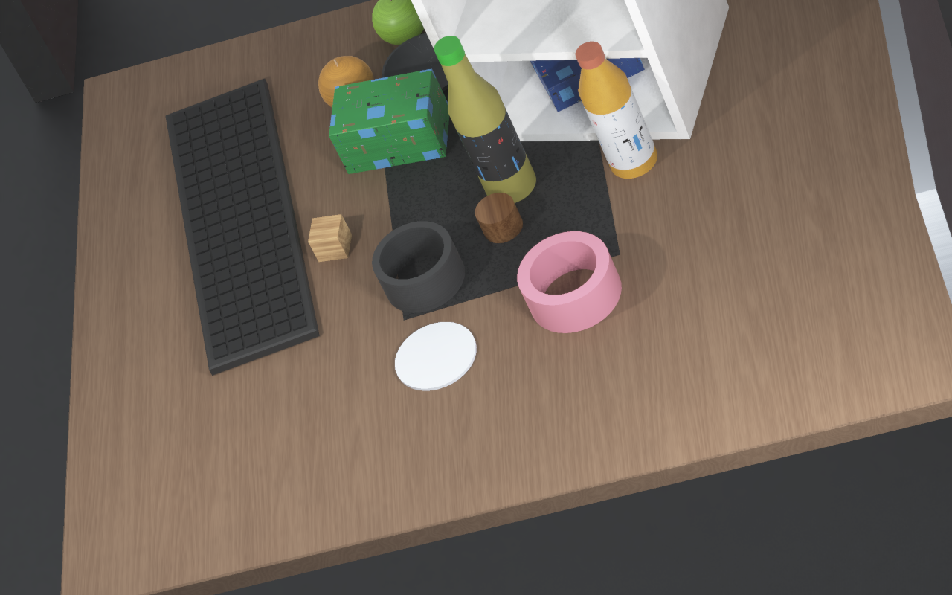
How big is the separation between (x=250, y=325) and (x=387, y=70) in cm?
38.8

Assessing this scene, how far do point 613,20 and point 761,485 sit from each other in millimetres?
1108

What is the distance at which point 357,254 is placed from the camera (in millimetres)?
3817

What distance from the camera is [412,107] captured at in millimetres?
3843

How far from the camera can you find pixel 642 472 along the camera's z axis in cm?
347.8

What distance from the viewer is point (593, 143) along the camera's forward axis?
3812mm

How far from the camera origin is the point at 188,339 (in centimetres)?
381.5

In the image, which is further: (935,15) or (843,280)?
(935,15)

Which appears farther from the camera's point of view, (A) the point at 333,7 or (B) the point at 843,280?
(A) the point at 333,7

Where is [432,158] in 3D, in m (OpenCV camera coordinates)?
(-0.050, -0.161, 3.876)

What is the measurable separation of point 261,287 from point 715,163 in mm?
534

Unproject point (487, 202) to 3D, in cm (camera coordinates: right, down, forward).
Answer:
(1.3, -10.6, 375.5)

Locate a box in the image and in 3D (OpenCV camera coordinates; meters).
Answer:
(390, 121), at (-0.098, -0.202, 3.840)

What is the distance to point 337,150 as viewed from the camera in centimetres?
387.6

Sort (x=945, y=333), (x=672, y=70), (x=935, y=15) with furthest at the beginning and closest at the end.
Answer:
1. (x=935, y=15)
2. (x=672, y=70)
3. (x=945, y=333)

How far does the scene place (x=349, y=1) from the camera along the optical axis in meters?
5.571

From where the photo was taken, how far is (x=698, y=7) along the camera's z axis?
378.9 cm

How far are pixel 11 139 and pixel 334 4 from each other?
588mm
